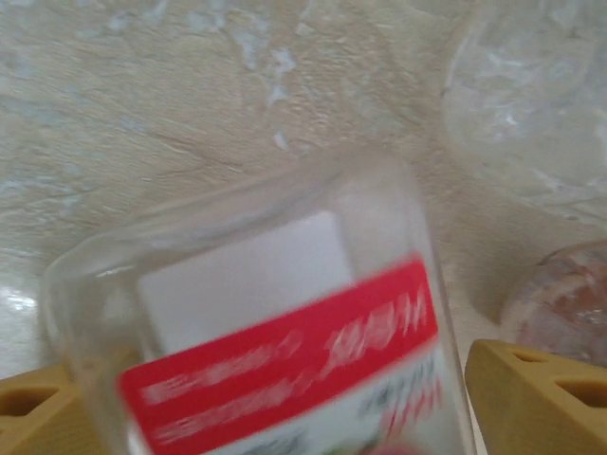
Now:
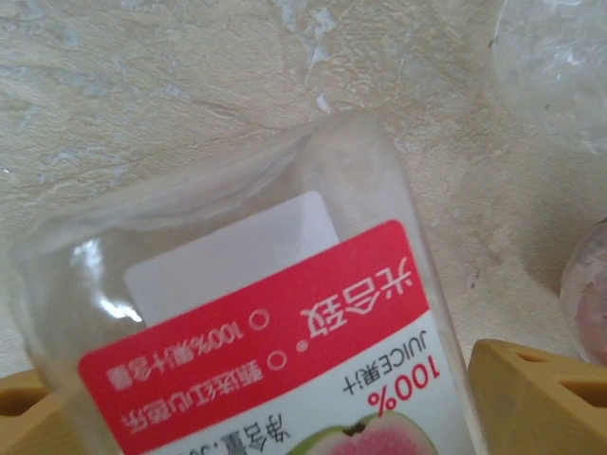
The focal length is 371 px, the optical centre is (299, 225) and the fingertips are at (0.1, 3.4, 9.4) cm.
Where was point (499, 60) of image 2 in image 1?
[449, 109]
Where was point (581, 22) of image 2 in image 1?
[522, 84]
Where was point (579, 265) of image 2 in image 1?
[519, 302]
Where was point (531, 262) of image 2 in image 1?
[476, 296]
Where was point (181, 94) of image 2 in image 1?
[137, 127]
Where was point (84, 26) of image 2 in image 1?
[37, 54]
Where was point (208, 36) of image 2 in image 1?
[166, 71]
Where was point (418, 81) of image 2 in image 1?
[375, 123]
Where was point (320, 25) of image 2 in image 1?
[280, 64]
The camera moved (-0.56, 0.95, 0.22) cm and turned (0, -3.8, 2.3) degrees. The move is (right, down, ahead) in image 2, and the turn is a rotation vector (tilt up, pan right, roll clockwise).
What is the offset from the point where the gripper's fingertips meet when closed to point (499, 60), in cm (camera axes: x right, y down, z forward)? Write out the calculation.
Same point in image 1: (449, 109)
Lens distortion: small
Without the rotation = (449, 109) rotated by (0, 3.8, -2.3) degrees = (473, 99)
Parallax in y = 99 - 60 = 39 px
Pixels from centre = 99 - 225 = -126 px
Depth = (focal length × move down - pixels from centre × move ahead) / parallax = (371 × 0.95 - (-126) × 0.22) / 39 = (352.45 - (-27.72)) / 39 = 380.17 / 39 = 9.7 cm
Right of the camera = (x - centre x) × depth / focal length = (499 - 299) × 9.7 / 371 = 5.2 cm
Down from the camera = (y - centre y) × depth / focal length = (60 - 225) × 9.7 / 371 = -4.3 cm
Offset = (right, down, depth) - fingertips = (5.2, -4.3, 9.7) - (0.1, 3.4, 9.4) = (5.1, -7.7, 0.3) cm
Between the fingers? no
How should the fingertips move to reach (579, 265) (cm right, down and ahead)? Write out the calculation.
Same point in image 1: (519, 302)
Lens distortion: small
Without the rotation = (519, 302) rotated by (0, 3.8, -2.3) degrees = (557, 296)
Parallax in y = 296 - 265 = 31 px
Pixels from centre = 296 - 225 = 71 px
Depth = (focal length × move down - pixels from centre × move ahead) / parallax = (371 × 0.95 - 71 × 0.22) / 31 = (352.45 - 15.62) / 31 = 336.83 / 31 = 10.9 cm
Right of the camera ≈ 8.4 cm
Down from the camera ≈ 1.2 cm
Offset = (right, down, depth) - fingertips = (8.4, 1.2, 10.9) - (0.1, 3.4, 9.4) = (8.3, -2.2, 1.5) cm
Between the fingers? no
